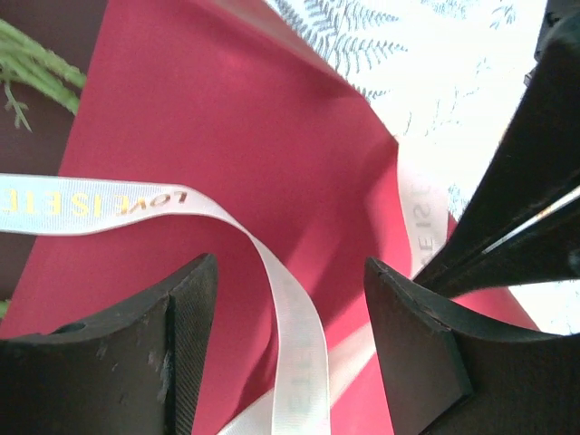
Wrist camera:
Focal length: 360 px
distance camera the surface at (443, 381)
(Unit: m) Round it. Answer: 0.07 meters
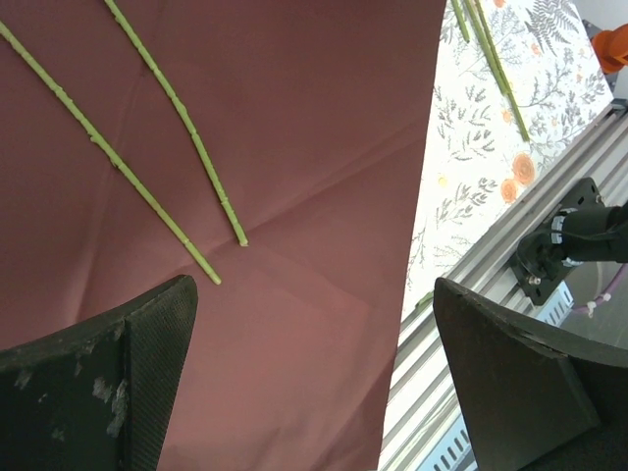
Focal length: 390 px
distance camera the surface at (186, 73)
(Unit: m) Round it. Answer: 0.29 meters
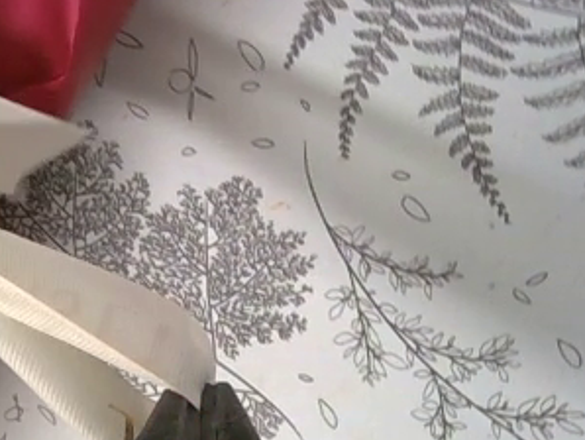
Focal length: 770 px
distance camera the surface at (444, 330)
(Unit: m) Round it. Answer: 0.20 meters
